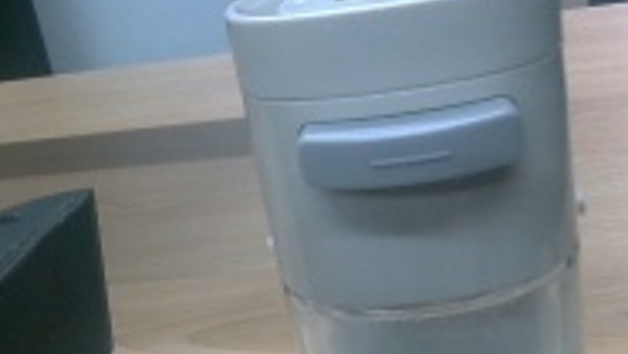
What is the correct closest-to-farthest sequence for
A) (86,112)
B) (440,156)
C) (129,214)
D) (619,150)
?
(440,156)
(619,150)
(129,214)
(86,112)

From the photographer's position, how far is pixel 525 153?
0.124 metres

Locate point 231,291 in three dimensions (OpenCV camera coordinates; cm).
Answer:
(-3.2, 4.5, 29.3)

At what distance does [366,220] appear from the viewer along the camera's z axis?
127 mm

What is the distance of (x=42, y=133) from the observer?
1.945ft

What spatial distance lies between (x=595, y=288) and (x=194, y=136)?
12.58 inches

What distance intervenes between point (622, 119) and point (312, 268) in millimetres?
297

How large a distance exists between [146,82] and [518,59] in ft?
1.986

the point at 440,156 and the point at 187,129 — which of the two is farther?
the point at 187,129

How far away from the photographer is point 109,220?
0.392 meters

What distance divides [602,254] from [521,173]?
155mm

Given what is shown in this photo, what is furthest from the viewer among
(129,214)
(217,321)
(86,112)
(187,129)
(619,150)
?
(86,112)

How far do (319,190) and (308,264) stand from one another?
1.8cm

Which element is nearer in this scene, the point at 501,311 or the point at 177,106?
the point at 501,311

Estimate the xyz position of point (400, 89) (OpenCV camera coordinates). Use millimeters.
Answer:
(14, -14, 119)

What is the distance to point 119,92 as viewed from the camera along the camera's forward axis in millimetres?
684

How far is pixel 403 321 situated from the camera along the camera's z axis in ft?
0.439

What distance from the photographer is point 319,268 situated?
0.137 metres

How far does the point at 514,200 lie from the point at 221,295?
0.612ft

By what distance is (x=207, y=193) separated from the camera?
39.8 cm

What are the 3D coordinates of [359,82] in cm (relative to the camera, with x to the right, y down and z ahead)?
(0.8, -1.5, 12.0)

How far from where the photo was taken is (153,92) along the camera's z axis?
65.6 cm

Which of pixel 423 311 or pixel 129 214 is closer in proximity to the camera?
pixel 423 311
